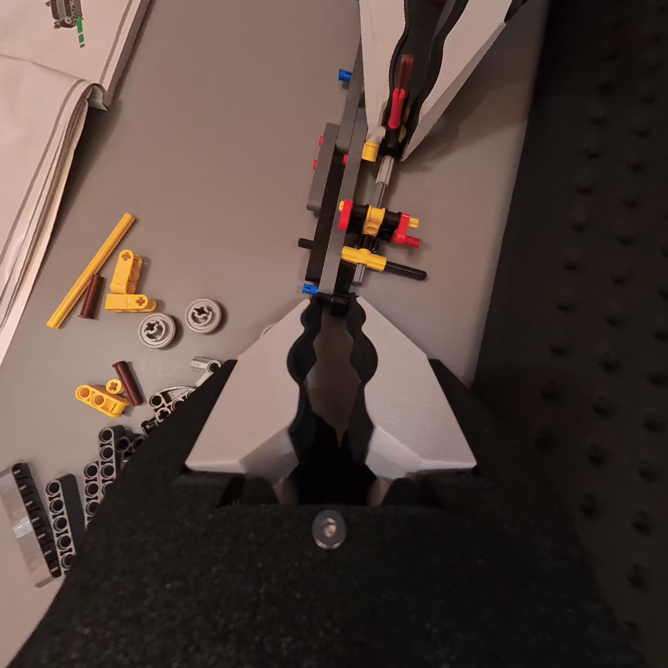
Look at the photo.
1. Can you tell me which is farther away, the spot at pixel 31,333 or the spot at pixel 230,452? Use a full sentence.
Of the spot at pixel 31,333 and the spot at pixel 230,452, the more distant from the viewpoint is the spot at pixel 31,333.
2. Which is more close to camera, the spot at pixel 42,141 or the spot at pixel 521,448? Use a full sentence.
Of the two, the spot at pixel 42,141 and the spot at pixel 521,448, the one nearest the camera is the spot at pixel 521,448.
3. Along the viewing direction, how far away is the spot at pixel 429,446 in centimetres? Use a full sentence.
The camera is separated from the spot at pixel 429,446 by 6.8cm.
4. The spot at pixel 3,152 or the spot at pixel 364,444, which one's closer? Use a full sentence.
In the comparison between the spot at pixel 364,444 and the spot at pixel 3,152, the closer to the camera is the spot at pixel 364,444.
